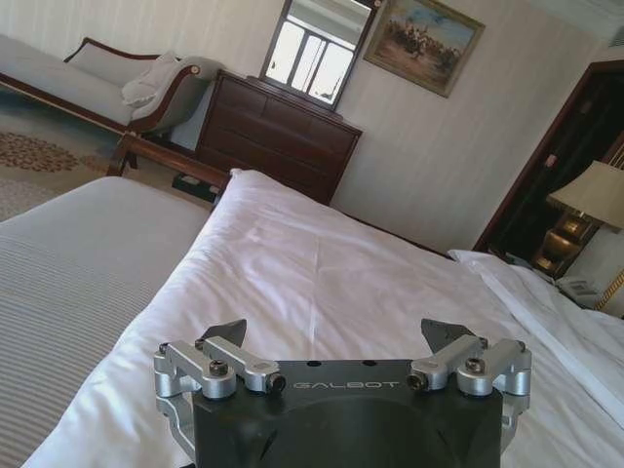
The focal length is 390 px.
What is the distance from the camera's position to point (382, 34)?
10.214 feet

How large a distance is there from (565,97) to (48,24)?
4.366 metres

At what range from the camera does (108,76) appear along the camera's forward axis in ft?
10.144

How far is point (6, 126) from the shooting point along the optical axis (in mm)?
2510

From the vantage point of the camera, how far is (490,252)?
349.7 centimetres

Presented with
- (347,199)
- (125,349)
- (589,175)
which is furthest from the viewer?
(347,199)

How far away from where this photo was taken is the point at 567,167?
10.687ft

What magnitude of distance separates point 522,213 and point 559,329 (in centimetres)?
245.1

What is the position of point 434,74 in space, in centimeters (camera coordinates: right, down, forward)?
(101.3, -138.9, 322.7)

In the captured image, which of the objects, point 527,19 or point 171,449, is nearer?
point 171,449

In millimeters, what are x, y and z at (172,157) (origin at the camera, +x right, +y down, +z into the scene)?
(-580, -333, 1562)

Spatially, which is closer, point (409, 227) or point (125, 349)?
point (125, 349)

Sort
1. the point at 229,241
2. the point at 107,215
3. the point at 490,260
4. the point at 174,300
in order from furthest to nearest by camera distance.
the point at 490,260, the point at 107,215, the point at 229,241, the point at 174,300

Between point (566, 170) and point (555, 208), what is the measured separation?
346 mm

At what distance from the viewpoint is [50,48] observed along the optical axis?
10.387ft

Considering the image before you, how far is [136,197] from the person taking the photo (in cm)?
139.3

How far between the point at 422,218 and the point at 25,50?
3.574m

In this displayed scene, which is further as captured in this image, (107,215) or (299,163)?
(299,163)

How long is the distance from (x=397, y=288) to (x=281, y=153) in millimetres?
2097

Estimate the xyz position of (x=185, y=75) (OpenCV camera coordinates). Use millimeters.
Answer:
(-864, -1099, 2567)

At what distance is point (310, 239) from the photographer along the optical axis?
1208 millimetres

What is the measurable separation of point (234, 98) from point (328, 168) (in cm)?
87.8

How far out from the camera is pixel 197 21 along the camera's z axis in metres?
3.093
